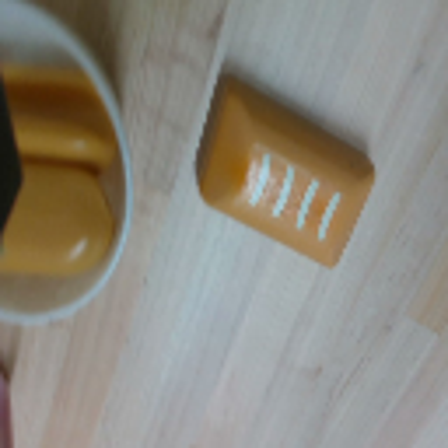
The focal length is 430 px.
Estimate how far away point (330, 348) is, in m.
0.30
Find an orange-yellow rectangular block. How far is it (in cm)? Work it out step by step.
Position in the image: (264, 166)
Edge pixels: (209, 133), (355, 216)
Apparent span = sqrt((355 - 209)^2 + (216 - 133)^2) = 168 px
Physical span: about 8.5 cm
Depth = focal length * physical span / apparent span = 430 * 8.5 / 168 = 21.8 cm
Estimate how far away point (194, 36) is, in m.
0.22
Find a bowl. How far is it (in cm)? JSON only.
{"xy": [29, 36], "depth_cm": 21.5}
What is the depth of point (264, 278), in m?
0.28
